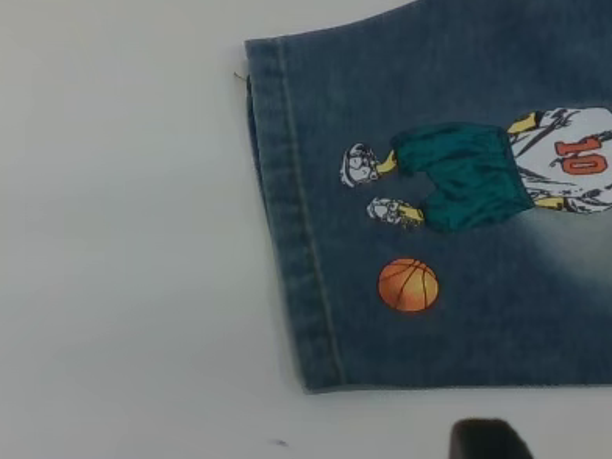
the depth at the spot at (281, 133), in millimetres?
around 447 millimetres
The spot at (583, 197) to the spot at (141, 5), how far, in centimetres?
around 23.5 centimetres
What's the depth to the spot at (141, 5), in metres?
around 0.488 metres
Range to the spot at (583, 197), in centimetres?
around 42.8 centimetres
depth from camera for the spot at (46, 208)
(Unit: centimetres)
around 43.1 centimetres
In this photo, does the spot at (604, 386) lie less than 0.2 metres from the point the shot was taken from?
no
